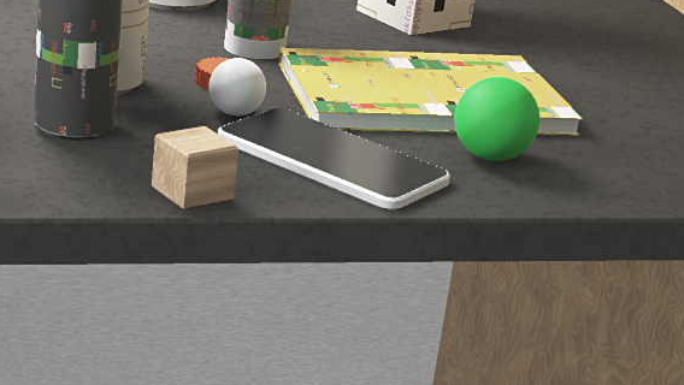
Measure the spot at pixel 476,23 to the book near 407,88, straight line.
23.8 cm
I'd like the distance from the camera to the book near 407,88.
107.8 cm
What is the distance between the can near 78,28 and the cube near 194,167, measured point to point?
12.8 cm
Which one's nearer, the spot at pixel 99,321 or the cube near 194,167?
the cube near 194,167
How far does the camera sit from the can near 78,28?
91.4 cm
